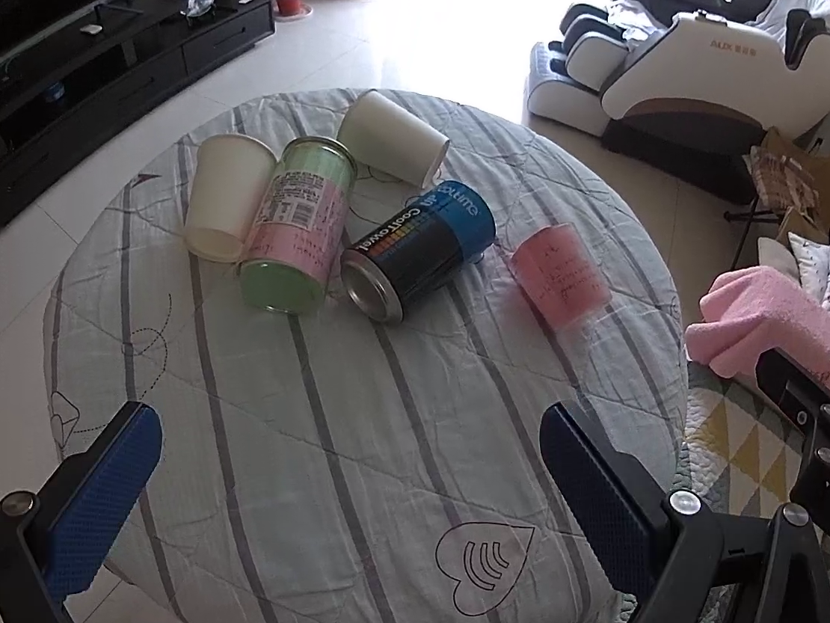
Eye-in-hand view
Question: In a horizontally mirrored copy of this shot, the pink-and-green can at 300,226 sits on which side of the pink cup at 558,280, right or left?
Answer: Right

Question: With x increasing rightward in the image, would sorting the list [the pink-and-green can at 300,226, the pink cup at 558,280] by ascending x leave it unchanged?
Answer: Yes

